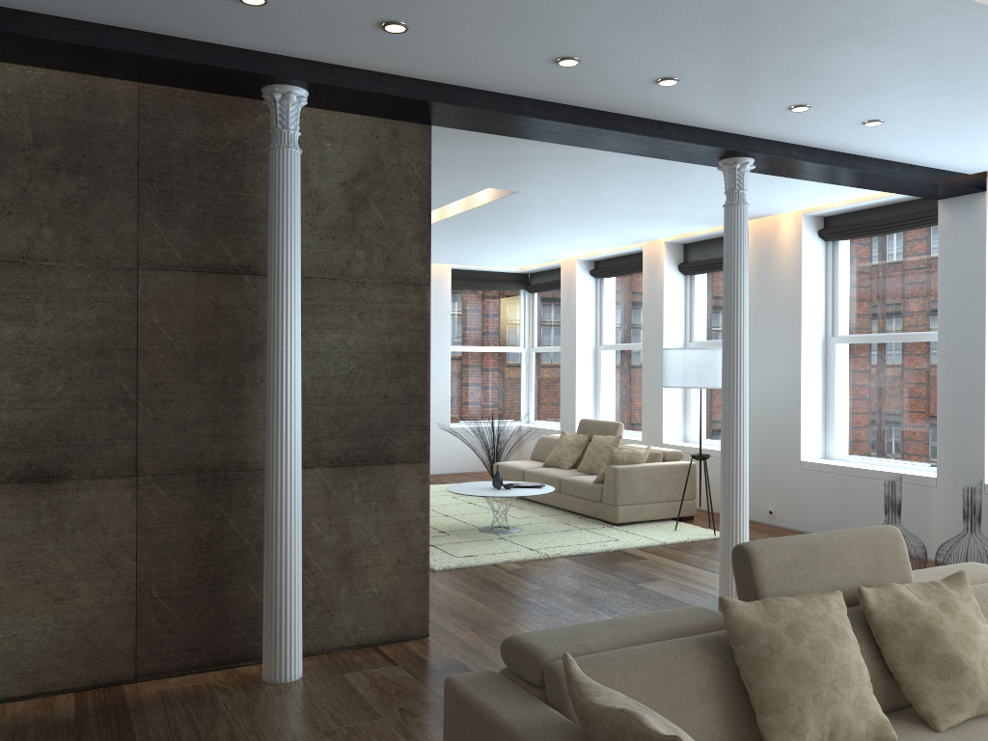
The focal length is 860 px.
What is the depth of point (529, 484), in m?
8.15
